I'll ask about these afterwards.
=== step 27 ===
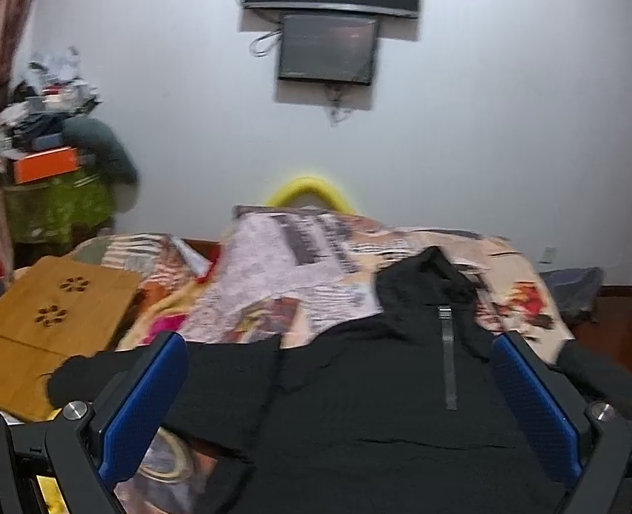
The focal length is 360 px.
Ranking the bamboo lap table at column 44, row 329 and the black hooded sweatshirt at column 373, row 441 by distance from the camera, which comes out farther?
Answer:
the bamboo lap table
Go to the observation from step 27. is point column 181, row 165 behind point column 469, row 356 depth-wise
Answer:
yes
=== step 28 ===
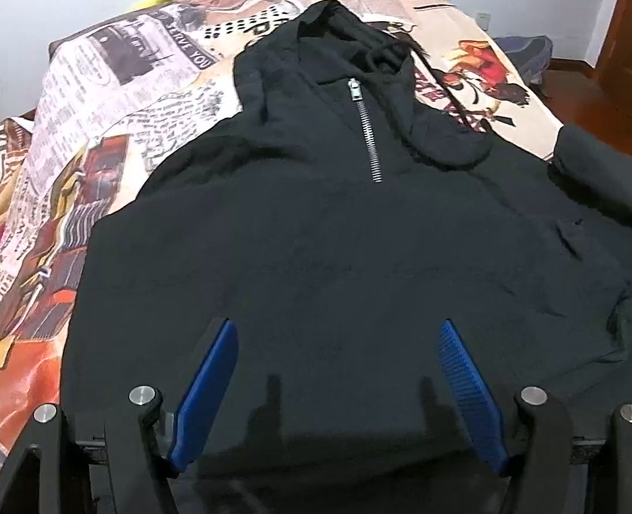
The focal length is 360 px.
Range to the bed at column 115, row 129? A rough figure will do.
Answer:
approximately 36 centimetres
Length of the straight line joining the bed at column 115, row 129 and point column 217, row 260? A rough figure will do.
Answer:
approximately 26 centimetres
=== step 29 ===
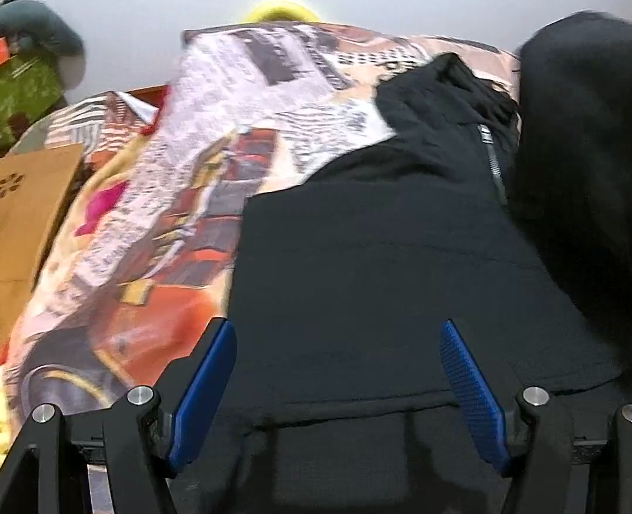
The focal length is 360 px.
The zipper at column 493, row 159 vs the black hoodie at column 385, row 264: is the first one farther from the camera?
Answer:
yes
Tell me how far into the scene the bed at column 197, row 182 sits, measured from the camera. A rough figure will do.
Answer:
approximately 41 centimetres
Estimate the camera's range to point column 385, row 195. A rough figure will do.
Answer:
approximately 32 centimetres
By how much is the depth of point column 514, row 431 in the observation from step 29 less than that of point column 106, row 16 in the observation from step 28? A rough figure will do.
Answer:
86 centimetres
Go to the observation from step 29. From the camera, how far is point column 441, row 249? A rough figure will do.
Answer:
approximately 28 centimetres
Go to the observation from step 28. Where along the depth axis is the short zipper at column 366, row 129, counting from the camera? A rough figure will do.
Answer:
approximately 29 centimetres
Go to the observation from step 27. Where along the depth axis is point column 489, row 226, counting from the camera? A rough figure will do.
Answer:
approximately 162 centimetres
